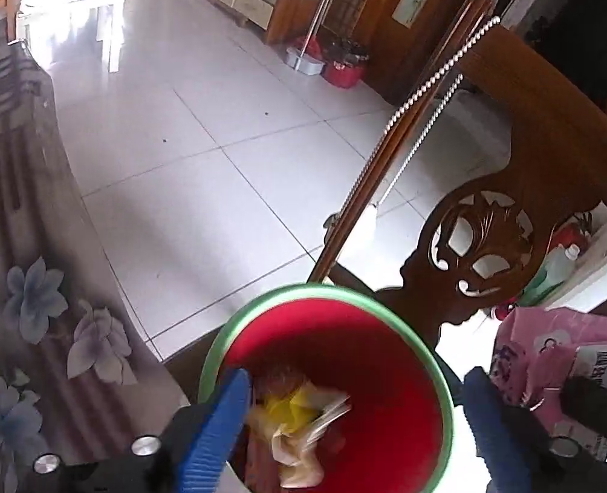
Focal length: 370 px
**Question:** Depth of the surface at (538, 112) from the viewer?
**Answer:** approximately 0.34 m

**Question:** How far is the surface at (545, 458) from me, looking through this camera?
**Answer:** approximately 0.06 m

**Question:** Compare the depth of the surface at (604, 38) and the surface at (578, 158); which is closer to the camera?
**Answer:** the surface at (578, 158)

